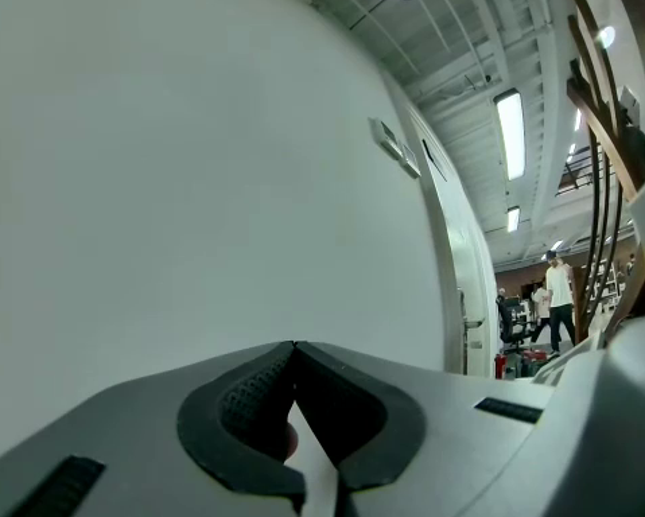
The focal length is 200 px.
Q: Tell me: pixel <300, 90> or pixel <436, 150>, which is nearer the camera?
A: Pixel <300, 90> is the nearer one.
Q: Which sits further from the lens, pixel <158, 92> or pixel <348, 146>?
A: pixel <348, 146>
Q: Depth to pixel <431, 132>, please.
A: Pixel <431, 132> sits about 1187 millimetres away.
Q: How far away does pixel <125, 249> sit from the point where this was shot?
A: It's about 95 millimetres away.
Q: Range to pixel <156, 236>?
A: About 110 millimetres.
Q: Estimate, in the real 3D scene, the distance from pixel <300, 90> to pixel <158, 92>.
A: Somewhere around 219 millimetres.
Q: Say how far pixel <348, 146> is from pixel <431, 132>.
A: Around 1307 millimetres.
